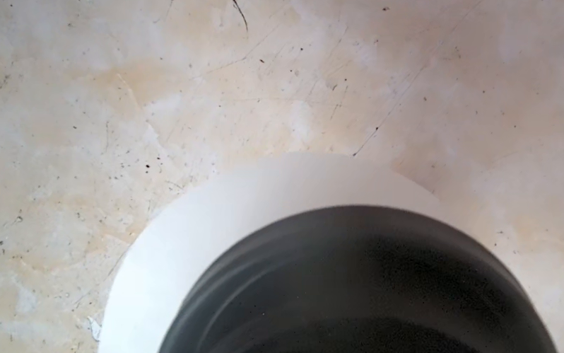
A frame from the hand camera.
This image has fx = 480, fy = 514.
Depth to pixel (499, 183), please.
284 millimetres
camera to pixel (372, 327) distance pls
80 millimetres
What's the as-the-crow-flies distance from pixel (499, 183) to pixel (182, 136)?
206 millimetres
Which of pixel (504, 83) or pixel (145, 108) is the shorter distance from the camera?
pixel (504, 83)
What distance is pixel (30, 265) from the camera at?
341 millimetres
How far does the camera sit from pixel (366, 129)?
299 millimetres
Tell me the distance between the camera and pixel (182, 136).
321 millimetres
